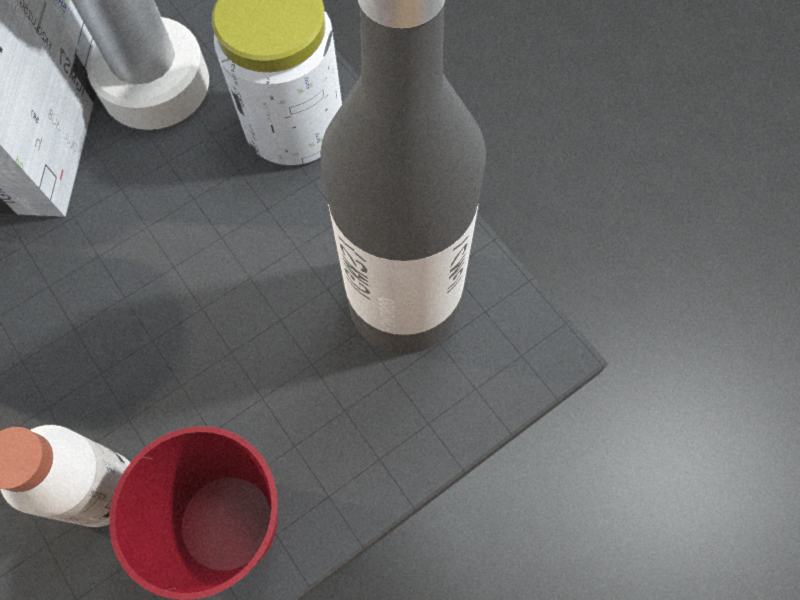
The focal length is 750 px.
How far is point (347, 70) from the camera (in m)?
0.588
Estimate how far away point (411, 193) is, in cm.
31.7
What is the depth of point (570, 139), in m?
1.537
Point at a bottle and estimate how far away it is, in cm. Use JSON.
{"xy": [59, 474], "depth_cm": 38.2}
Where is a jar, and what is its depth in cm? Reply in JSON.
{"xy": [279, 74], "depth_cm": 46.1}
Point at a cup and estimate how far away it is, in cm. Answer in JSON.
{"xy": [193, 513], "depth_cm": 46.2}
